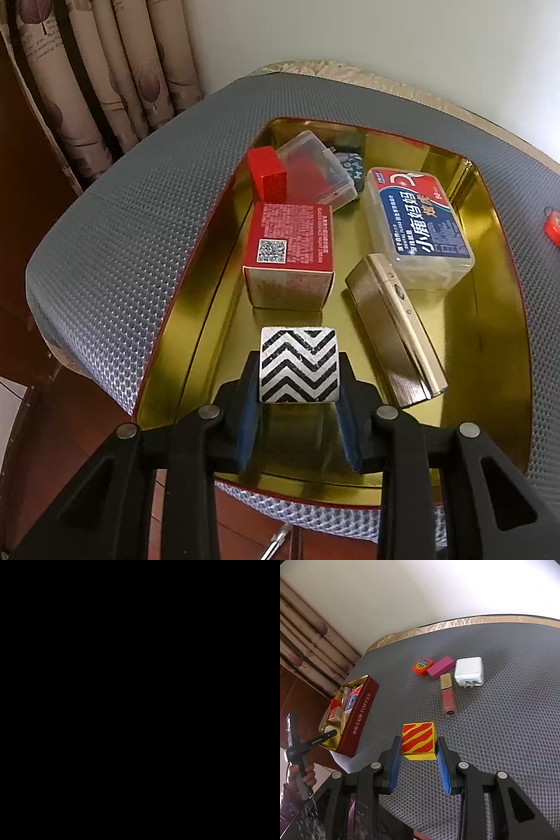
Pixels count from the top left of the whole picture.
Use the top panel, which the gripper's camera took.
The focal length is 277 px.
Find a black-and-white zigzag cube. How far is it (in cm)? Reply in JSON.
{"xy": [299, 364], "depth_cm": 9.6}
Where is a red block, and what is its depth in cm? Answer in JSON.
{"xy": [268, 181], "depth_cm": 13.6}
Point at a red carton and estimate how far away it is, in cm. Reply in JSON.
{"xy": [290, 249], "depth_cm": 12.7}
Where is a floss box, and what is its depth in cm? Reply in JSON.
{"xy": [419, 226], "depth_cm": 15.2}
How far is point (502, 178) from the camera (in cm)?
25.0
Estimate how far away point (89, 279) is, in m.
0.18
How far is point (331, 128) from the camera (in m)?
0.19
